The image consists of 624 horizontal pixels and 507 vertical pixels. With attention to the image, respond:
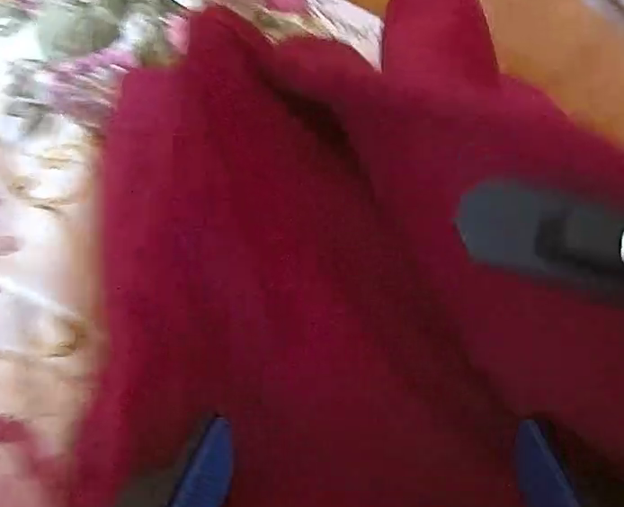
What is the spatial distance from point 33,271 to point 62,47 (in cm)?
11.7

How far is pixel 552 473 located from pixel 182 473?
6.7 centimetres

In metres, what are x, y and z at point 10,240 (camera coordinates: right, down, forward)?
(-0.090, -0.005, 0.148)

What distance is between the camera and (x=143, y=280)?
14.5cm

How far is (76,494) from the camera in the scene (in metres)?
0.113

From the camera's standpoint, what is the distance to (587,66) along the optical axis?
0.517 m

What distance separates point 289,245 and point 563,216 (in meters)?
0.082

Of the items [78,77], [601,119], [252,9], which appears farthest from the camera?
[601,119]

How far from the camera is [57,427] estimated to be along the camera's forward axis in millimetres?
122

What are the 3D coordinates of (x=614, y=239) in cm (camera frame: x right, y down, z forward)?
(5.5, -0.3, 9.1)

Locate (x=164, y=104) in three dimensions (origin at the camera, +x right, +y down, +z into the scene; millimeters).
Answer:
(-53, -53, 189)

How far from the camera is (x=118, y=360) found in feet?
0.433

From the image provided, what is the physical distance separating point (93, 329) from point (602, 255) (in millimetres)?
128

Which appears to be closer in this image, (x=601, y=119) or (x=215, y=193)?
(x=215, y=193)

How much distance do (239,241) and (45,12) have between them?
0.528 feet

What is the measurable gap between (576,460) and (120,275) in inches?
4.77

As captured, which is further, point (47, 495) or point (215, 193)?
point (215, 193)

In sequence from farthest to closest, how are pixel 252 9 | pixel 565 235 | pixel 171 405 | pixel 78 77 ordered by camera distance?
pixel 252 9 > pixel 78 77 > pixel 171 405 > pixel 565 235

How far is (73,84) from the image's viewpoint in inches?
8.04

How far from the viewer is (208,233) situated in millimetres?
157

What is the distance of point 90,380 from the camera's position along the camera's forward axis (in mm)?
136

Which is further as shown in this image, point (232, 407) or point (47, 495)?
point (232, 407)

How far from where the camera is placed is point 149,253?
0.491 ft
